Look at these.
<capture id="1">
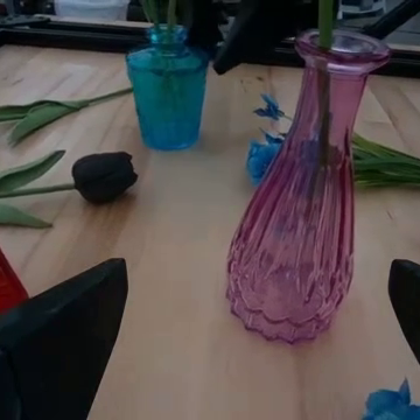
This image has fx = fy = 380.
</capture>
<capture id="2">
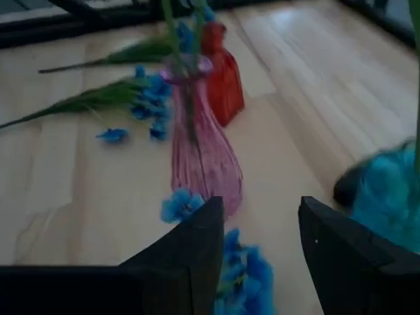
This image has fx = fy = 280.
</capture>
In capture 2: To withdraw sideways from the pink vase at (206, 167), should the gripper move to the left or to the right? right
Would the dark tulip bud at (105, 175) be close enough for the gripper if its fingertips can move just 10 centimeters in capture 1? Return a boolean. false
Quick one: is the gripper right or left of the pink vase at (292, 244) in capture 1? left
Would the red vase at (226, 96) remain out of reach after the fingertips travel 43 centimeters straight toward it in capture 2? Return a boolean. false
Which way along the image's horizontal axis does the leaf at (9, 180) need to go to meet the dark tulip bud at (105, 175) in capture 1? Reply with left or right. right
